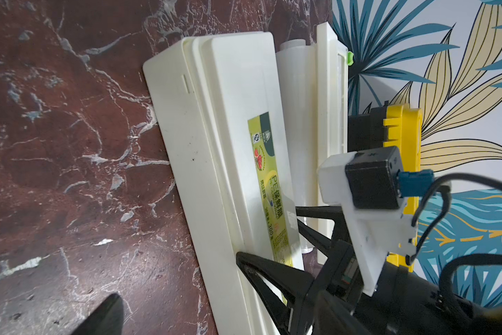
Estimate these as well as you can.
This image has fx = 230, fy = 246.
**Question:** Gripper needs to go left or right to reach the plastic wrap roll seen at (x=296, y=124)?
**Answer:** Right, as far as I can tell.

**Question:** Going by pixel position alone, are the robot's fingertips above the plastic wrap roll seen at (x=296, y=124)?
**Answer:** No.

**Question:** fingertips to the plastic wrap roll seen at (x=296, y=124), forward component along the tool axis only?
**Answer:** Roughly 0.294 m ahead of the tips.

